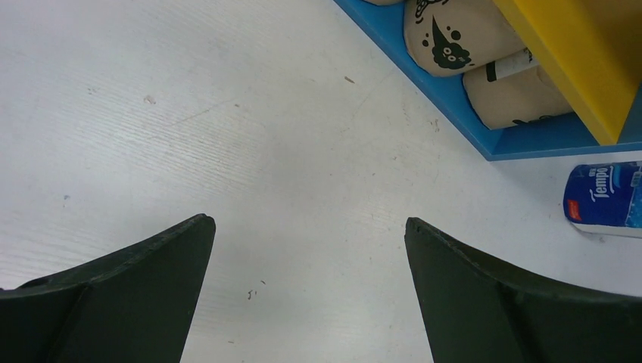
**Question:** Please say distance from gripper finger tip until the yellow board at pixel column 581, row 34.
**Answer:** 0.299 m

